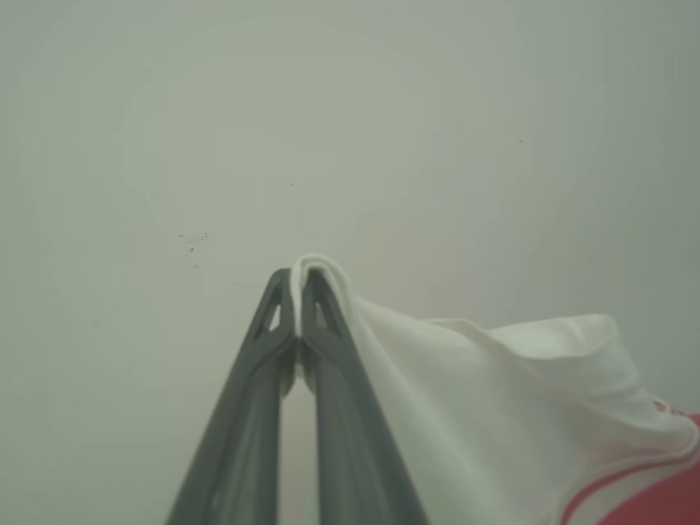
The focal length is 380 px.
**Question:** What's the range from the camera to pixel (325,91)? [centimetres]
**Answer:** 42.2

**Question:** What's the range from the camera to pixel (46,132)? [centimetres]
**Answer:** 33.9

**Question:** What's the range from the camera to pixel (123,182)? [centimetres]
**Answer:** 35.7

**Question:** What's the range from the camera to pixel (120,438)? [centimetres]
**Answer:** 39.6

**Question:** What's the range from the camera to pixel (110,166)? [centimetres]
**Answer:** 35.4

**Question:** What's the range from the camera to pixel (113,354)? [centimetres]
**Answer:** 39.0

